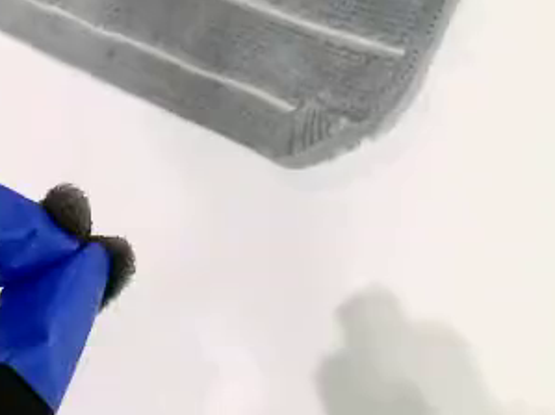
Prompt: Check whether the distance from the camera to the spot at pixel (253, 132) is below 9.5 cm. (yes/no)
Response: no

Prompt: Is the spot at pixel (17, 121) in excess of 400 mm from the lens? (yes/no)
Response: no

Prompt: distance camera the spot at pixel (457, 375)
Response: approx. 21.4 cm

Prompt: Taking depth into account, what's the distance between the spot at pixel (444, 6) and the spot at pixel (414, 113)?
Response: approx. 2.7 cm

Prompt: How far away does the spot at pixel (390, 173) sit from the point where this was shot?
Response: approx. 21.8 cm

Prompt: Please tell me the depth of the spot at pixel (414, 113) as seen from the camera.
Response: approx. 21.5 cm

